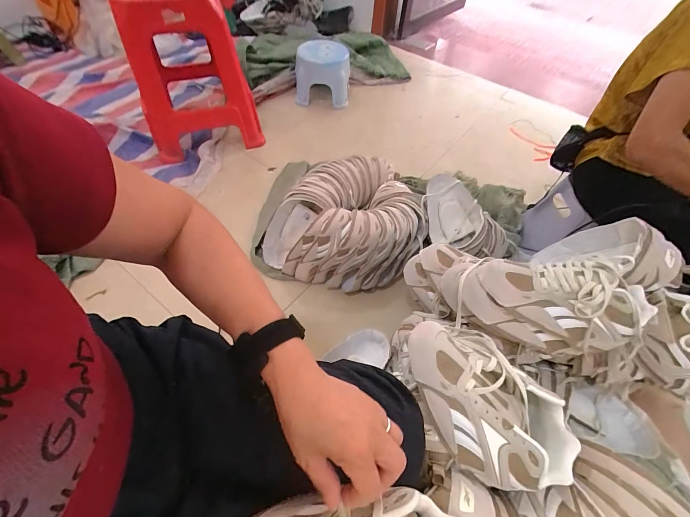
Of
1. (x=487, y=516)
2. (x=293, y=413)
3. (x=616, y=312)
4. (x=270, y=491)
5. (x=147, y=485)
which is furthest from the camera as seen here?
(x=616, y=312)

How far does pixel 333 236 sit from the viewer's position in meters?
0.772

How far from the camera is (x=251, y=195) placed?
3.723ft

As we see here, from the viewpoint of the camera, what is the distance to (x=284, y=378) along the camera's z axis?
0.264 metres

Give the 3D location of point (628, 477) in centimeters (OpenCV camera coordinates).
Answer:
(37.4, 29.0, 41.5)

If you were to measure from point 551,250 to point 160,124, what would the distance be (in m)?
1.162

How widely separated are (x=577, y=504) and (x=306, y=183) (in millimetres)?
780

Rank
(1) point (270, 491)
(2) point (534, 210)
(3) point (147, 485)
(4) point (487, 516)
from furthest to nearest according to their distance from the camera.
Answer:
1. (2) point (534, 210)
2. (4) point (487, 516)
3. (1) point (270, 491)
4. (3) point (147, 485)

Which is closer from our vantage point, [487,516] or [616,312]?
[487,516]

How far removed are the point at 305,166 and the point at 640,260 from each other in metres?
0.848

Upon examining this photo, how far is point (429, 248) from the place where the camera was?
0.664 m

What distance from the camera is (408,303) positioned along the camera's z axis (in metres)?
0.862

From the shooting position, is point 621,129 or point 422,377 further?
point 621,129

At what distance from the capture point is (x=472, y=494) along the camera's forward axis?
375 millimetres

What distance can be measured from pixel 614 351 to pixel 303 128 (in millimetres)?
1351

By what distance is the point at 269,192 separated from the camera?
3.636ft

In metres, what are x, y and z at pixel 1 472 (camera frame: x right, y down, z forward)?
(-0.159, 0.099, 0.145)

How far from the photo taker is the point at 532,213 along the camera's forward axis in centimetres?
100.0

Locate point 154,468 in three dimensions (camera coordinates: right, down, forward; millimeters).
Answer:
(-179, 198, 295)

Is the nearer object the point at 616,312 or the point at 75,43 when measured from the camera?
the point at 616,312

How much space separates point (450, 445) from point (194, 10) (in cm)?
110.3

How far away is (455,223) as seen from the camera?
0.926 meters

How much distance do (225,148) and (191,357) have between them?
0.950 m
